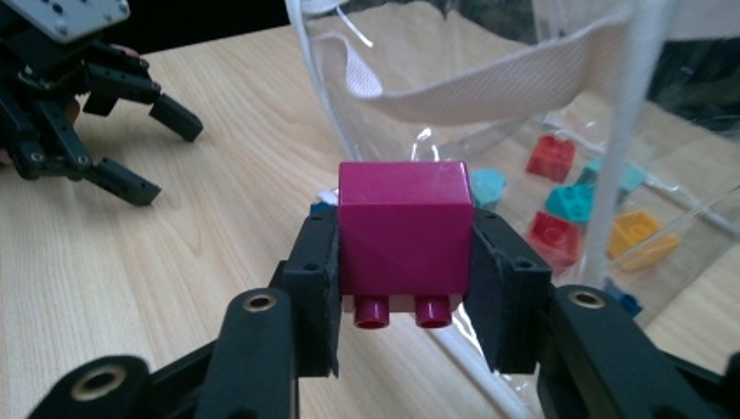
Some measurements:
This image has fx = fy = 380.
From the lens, the wooden table @ (131, 262) is about 241 mm away.
When the magenta block @ (405, 229) and point (620, 130) are compared by camera distance, the farther is point (620, 130).
A straight line from the wooden table @ (131, 262) to point (308, 163) would be 146 mm long.
The nearer to the camera, of point (308, 163) and point (374, 212), is point (374, 212).
Measured from the camera, the farther of point (353, 213) and point (281, 142) is point (281, 142).
